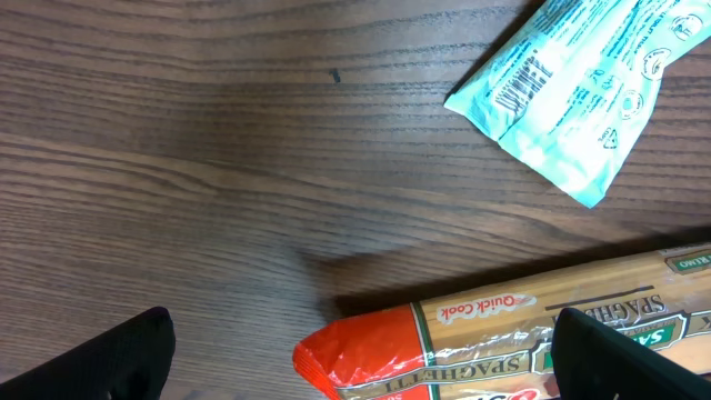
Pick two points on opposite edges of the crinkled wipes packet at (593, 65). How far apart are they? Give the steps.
True size ≈ 6.7 cm
Edge pixels: (528, 20), (652, 106)
Apparent size = √((652 − 528)² + (106 − 20)²) = 151 px
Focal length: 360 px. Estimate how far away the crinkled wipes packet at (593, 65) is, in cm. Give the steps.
Depth = focal length × true size / apparent size = 360 × 6.7 / 151 = 16.0 cm
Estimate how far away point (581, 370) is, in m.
0.078
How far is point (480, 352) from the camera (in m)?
0.181
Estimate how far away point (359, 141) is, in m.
0.192
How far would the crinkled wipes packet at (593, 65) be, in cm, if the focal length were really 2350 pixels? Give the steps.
Depth = focal length × true size / apparent size = 2350 × 6.7 / 151 = 104.3 cm
